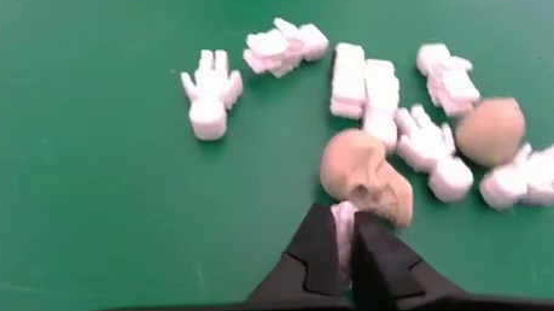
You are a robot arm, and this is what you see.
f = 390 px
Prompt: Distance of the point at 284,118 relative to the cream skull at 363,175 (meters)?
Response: 0.041 meters.

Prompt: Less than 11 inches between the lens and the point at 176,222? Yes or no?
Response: Yes.

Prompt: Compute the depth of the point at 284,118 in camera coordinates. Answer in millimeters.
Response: 140 millimeters.

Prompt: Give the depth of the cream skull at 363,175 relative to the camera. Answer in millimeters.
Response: 111 millimeters.

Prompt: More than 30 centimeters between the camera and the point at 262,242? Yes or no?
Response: No.

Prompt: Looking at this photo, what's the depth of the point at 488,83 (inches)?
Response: 6.0 inches.

